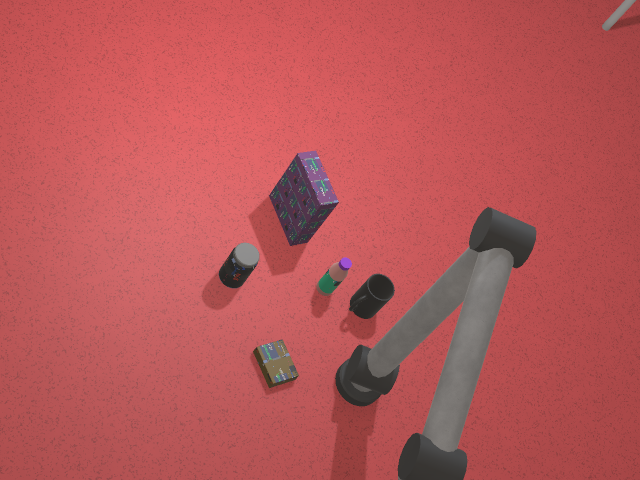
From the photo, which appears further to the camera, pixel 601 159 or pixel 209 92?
pixel 601 159

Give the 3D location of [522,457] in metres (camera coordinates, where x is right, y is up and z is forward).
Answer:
(0.513, -0.551, 2.800)

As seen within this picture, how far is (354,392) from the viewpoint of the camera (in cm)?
265.9

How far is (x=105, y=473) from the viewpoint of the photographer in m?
2.361

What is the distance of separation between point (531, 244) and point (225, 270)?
82.3cm

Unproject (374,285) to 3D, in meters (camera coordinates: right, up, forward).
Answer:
(0.139, -0.116, 2.817)

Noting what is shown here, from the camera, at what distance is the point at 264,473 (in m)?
2.503

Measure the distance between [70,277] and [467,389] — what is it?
99.5 cm

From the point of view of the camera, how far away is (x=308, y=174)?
8.889ft

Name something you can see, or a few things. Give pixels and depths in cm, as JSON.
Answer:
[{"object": "box", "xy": [303, 198], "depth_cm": 274.2}]

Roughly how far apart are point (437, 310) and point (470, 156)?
39.31 inches

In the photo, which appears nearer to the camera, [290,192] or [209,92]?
[290,192]

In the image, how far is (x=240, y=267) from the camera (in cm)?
262.4

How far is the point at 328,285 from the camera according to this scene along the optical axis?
9.070 feet

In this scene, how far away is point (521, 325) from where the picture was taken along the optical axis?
301.1cm

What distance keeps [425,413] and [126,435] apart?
30.01 inches

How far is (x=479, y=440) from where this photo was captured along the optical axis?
2.774 meters

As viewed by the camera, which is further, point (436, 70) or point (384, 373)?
point (436, 70)
